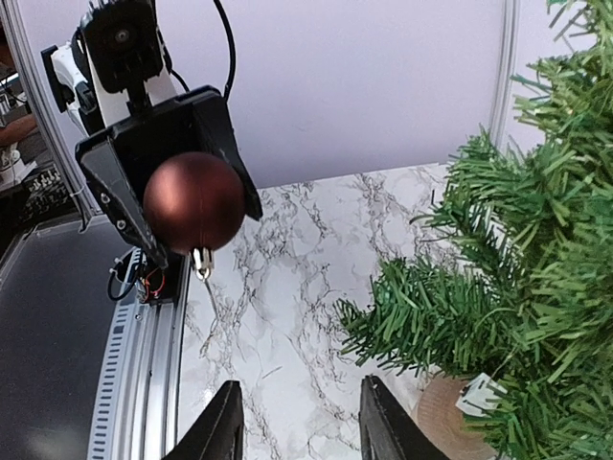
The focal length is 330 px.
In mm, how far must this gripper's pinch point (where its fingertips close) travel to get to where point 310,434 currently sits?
281

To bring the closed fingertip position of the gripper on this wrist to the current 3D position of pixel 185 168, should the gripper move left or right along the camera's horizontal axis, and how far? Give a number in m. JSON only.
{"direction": "left", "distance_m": 0.049}

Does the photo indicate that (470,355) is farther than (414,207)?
No

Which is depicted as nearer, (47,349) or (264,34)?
(47,349)

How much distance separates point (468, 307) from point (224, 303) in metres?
0.38

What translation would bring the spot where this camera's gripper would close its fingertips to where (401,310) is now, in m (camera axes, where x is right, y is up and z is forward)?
(0.053, 0.008, 0.071)

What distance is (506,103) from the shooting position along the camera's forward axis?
0.66 metres

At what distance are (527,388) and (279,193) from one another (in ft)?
1.99

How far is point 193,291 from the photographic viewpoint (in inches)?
19.45

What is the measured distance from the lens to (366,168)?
0.75 metres

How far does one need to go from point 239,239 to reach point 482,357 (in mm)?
477

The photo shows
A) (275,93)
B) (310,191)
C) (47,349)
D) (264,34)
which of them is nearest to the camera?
(47,349)

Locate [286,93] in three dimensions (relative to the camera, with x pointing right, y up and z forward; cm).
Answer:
(-2.3, 26.4, 61.5)

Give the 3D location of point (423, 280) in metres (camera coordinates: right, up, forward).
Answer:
(0.071, -0.030, 0.177)

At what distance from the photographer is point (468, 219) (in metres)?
0.16

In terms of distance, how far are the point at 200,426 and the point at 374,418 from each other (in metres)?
0.04

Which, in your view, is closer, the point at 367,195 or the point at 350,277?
the point at 350,277

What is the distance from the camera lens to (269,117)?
640 millimetres

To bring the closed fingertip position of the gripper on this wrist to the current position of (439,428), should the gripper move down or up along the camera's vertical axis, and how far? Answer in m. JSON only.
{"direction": "down", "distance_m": 0.141}

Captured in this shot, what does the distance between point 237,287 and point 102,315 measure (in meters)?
0.24

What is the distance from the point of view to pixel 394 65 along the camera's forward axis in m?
0.61

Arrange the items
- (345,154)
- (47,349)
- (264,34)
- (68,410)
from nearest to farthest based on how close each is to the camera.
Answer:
(68,410) → (47,349) → (264,34) → (345,154)

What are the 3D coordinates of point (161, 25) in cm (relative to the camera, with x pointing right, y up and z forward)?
(-25.1, 36.9, 49.1)

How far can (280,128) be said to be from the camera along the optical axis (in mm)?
659

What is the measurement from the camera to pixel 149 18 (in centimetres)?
12.9

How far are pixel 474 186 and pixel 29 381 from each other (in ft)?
2.05

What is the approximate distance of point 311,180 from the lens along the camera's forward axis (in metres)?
0.74
